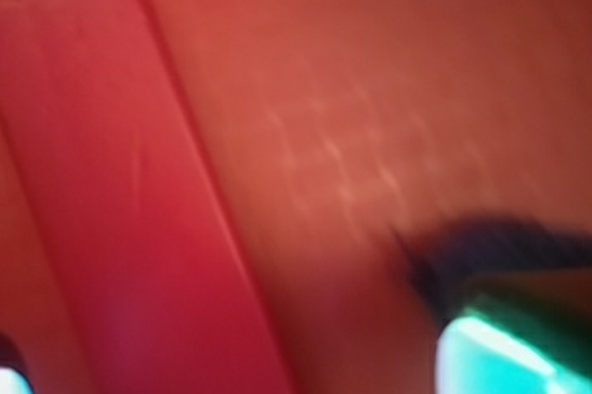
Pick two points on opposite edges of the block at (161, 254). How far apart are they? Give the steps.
Physical span ≈ 2.7 cm
Opposite edges: (64, 292), (229, 228)
Apparent span = √((229 − 64)² + (292 − 228)²) = 177 px
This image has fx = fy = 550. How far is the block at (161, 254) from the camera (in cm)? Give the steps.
Depth = focal length × physical span / apparent span = 550 × 2.7 / 177 = 8.4 cm
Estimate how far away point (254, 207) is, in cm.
9.8
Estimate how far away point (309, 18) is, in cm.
10.1
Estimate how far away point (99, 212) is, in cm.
8.4
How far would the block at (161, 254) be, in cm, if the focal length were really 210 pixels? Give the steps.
Depth = focal length × physical span / apparent span = 210 × 2.7 / 177 = 3.2 cm
